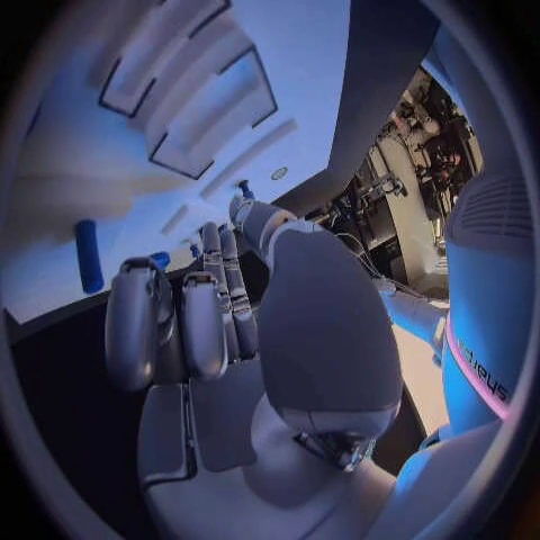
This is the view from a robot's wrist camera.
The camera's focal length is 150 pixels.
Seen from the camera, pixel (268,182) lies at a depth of 19.5 centimetres.
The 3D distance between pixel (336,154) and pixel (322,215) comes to 144.9 centimetres.
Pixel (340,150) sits 20.5 centimetres from the camera.
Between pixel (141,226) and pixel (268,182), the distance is 16.2 centimetres.
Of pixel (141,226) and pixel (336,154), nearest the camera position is pixel (141,226).
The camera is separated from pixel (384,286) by 41.2 centimetres.
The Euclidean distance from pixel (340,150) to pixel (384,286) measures 39.5 centimetres.
